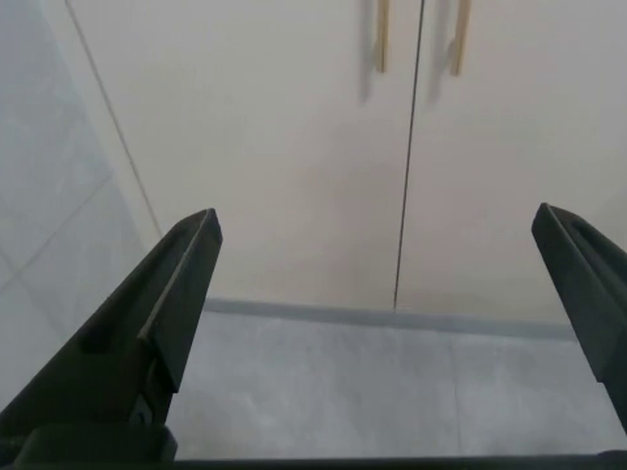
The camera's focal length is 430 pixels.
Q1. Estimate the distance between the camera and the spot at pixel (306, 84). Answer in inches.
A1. approx. 20.6 in

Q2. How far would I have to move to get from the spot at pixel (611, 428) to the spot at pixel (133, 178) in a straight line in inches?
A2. approx. 35.8 in

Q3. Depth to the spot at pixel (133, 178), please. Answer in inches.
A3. approx. 25.9 in

